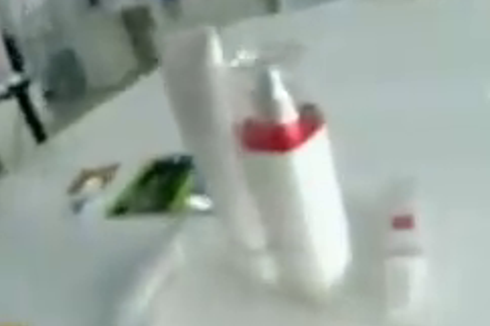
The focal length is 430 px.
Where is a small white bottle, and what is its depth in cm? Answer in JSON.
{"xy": [288, 163], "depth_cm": 22.2}
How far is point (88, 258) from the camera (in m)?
0.388
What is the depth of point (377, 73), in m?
0.593
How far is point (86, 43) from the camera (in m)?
3.747
